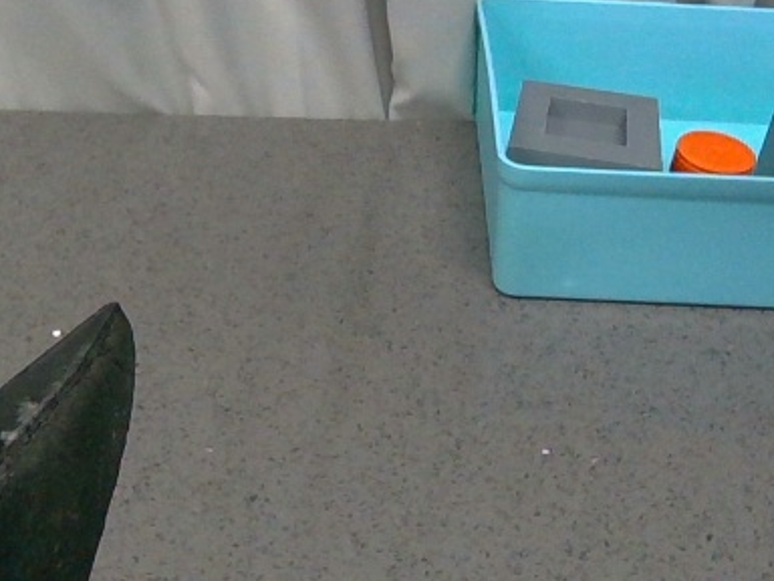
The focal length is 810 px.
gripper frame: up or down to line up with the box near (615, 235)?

Down

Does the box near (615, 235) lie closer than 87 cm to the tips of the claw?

Yep

